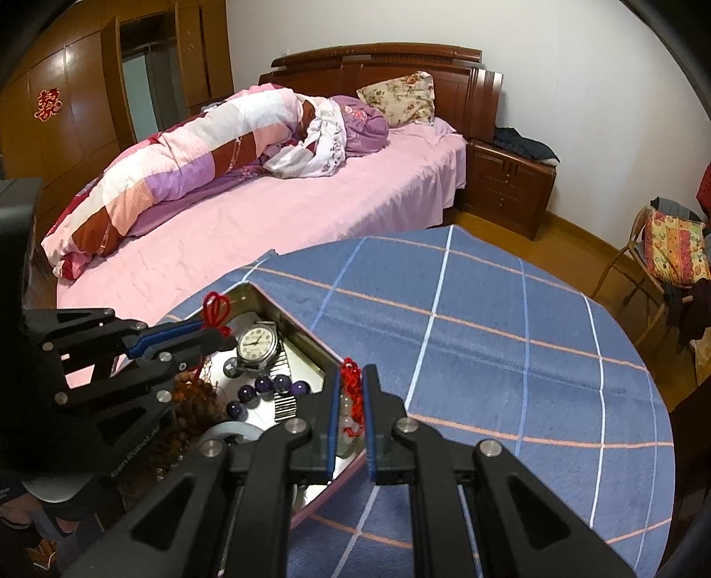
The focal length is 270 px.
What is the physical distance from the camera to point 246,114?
66.7 cm

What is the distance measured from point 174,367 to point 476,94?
5.731 feet

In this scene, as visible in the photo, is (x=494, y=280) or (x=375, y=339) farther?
(x=494, y=280)

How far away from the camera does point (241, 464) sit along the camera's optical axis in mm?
63

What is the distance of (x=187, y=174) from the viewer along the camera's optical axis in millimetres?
655

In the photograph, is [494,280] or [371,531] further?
[494,280]

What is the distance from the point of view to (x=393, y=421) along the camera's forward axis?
79 millimetres

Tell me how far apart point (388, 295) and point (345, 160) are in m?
0.86

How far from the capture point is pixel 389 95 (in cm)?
121.0

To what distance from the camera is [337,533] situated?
0.12 metres

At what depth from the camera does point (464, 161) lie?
1.22 m

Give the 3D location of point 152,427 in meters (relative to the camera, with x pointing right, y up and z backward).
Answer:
(-0.076, -0.048, -0.078)

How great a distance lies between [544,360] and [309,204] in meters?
0.64

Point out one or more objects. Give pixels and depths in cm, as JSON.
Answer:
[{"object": "wristwatch", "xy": [257, 343], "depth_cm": 19.4}, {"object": "round table", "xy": [489, 347], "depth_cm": 19.9}, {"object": "metal tin", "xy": [307, 343], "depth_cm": 17.7}]

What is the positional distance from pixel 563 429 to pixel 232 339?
253 millimetres

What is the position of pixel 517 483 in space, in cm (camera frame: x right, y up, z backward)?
(4.3, -4.6, -4.8)

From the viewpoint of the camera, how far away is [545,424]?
150mm
